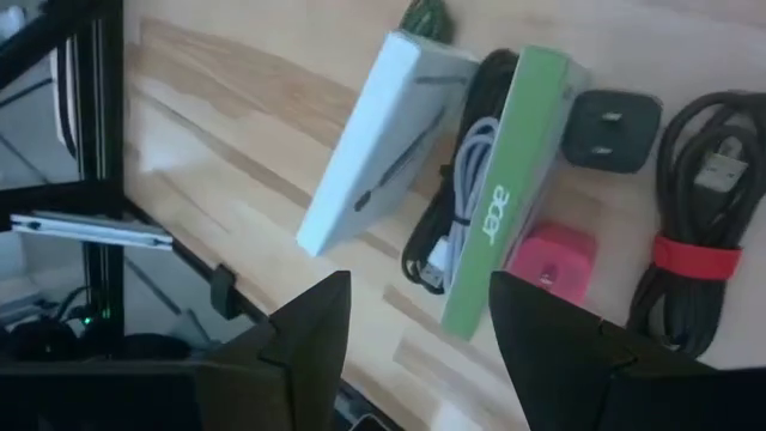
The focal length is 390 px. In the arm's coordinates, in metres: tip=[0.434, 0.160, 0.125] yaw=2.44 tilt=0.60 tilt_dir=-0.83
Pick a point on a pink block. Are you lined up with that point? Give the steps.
Pink block: at (553, 262)
Spot straight below the gripper: (485, 236)
Gap right in the image ≈ 0.018 m
Gap up in the image ≈ -0.023 m
Image right, in the arm's axes = (cos(yaw), sin(yaw)) = (cos(2.44), sin(2.44)) = (-0.764, 0.645)
Image up, in the arm's axes = (-sin(yaw), cos(yaw)) = (-0.645, -0.764)
Move = gap right · image right + gap up · image up = 0.018 · (-0.764, 0.645) + (-0.023) · (-0.645, -0.764) = (0.001, 0.029) m
Goal = tip + move = (0.434, 0.160) + (0.001, 0.029) = (0.435, 0.189) m
Length of the move = √(0.001² + 0.029²) = 0.029 m
Lined up (within 0.02 m)? 0.029 ≥ 0.02, so no
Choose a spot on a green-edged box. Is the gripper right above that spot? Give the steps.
Green-edged box: at (509, 180)
Spot straight below the gripper: (485, 236)
Gap right in the image ≈ 0.007 m
Gap up in the image ≈ 0.023 m
Image right, in the arm's axes = (cos(yaw), sin(yaw)) = (cos(2.44), sin(2.44)) = (-0.764, 0.645)
Image up, in the arm's axes = (-sin(yaw), cos(yaw)) = (-0.645, -0.764)
Move = gap right · image right + gap up · image up = 0.007 · (-0.764, 0.645) + 0.023 · (-0.645, -0.764) = (-0.020, -0.013) m
Goal = tip + move = (0.434, 0.160) + (-0.020, -0.013) = (0.414, 0.147) m
Length of the move = √((-0.020)² + (-0.013)²) = 0.024 m
Lined up (within 0.02 m)? 0.024 ≥ 0.02, so no
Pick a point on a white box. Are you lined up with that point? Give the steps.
White box: at (365, 144)
Spot straight below the gripper: (485, 236)
Gap right in the image ≈ -0.058 m
Gap up in the image ≈ 0.031 m
Image right, in the arm's axes = (cos(yaw), sin(yaw)) = (cos(2.44), sin(2.44)) = (-0.764, 0.645)
Image up, in the arm's axes = (-sin(yaw), cos(yaw)) = (-0.645, -0.764)
Move = gap right · image right + gap up · image up = -0.058 · (-0.764, 0.645) + 0.031 · (-0.645, -0.764) = (0.024, -0.061) m
Goal = tip + move = (0.434, 0.160) + (0.024, -0.061) = (0.458, 0.099) m
Length of the move = √(0.024² + (-0.061)²) = 0.066 m
Lined up (within 0.02 m)? 0.066 ≥ 0.02, so no
